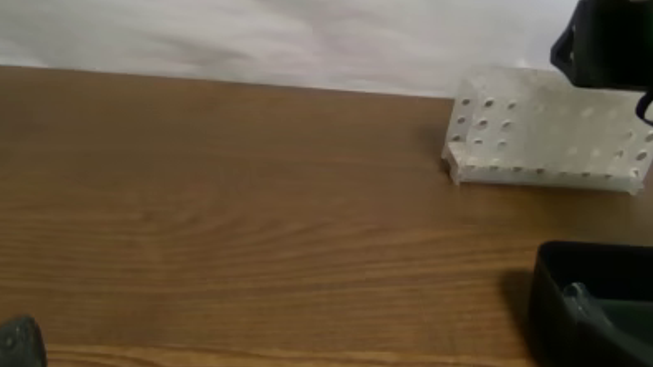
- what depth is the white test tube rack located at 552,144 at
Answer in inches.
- 18.8 in
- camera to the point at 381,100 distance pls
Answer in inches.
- 24.5 in
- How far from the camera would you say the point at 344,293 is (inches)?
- 14.0 in
